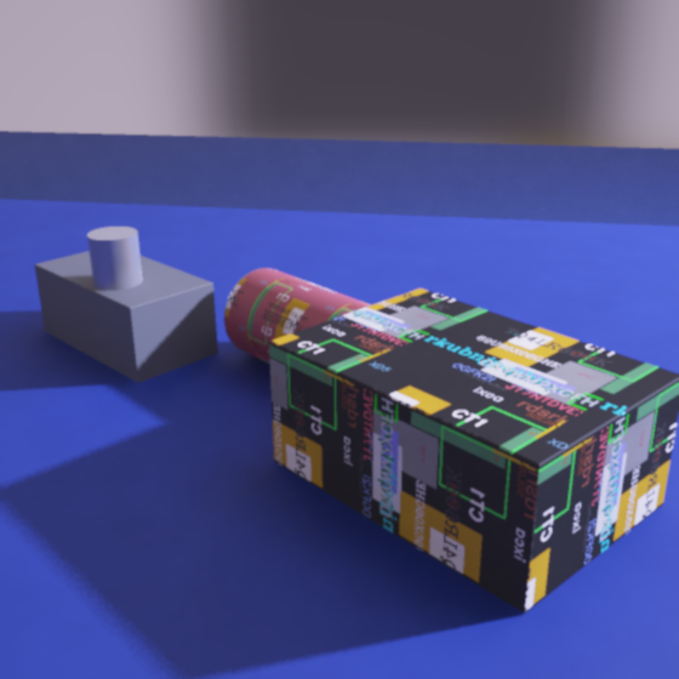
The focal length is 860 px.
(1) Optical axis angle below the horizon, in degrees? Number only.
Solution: 23
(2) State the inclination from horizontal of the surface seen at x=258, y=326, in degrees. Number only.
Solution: 76
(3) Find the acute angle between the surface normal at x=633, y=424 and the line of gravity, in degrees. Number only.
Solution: 90
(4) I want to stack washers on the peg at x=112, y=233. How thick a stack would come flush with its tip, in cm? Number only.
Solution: 3.8
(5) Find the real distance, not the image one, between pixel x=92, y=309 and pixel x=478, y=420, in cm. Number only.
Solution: 34.6
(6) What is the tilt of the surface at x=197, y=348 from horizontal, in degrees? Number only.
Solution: 90
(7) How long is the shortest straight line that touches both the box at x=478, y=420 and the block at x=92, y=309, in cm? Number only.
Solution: 15.1
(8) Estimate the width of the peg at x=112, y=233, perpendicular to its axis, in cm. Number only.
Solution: 3.6
